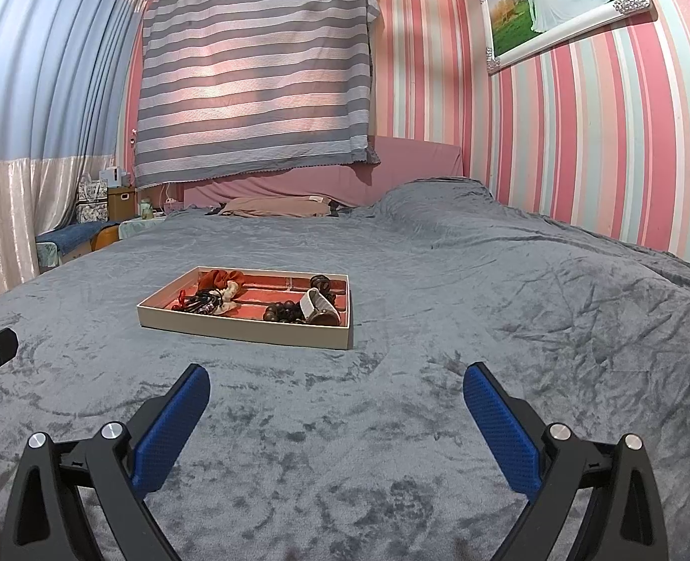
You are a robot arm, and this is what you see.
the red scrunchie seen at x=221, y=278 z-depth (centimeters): 55
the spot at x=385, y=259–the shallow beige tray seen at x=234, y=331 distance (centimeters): 57
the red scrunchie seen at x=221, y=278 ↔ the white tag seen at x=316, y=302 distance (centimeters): 21
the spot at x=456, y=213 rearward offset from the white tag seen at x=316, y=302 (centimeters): 66
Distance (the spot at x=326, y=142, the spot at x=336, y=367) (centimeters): 185
